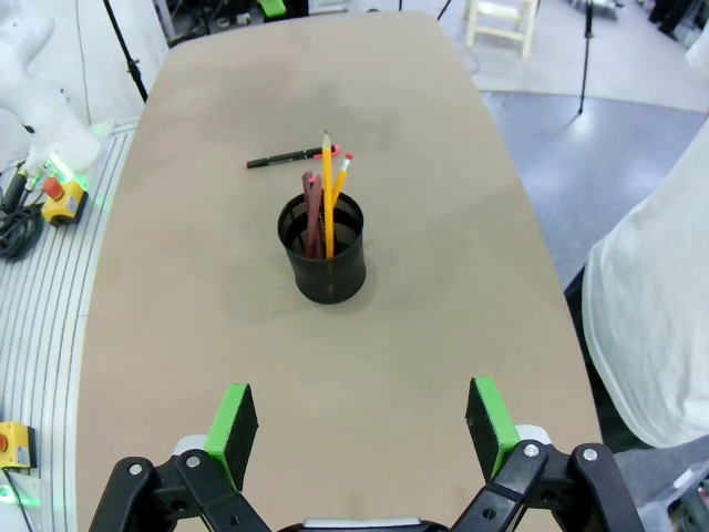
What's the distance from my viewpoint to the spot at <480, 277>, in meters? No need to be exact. 0.45
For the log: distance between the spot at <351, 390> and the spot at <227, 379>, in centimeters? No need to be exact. 13
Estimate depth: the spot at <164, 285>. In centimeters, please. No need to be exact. 47
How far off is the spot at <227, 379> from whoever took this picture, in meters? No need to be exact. 0.41
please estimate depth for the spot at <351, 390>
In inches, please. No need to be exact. 16
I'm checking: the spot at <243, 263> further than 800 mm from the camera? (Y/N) N
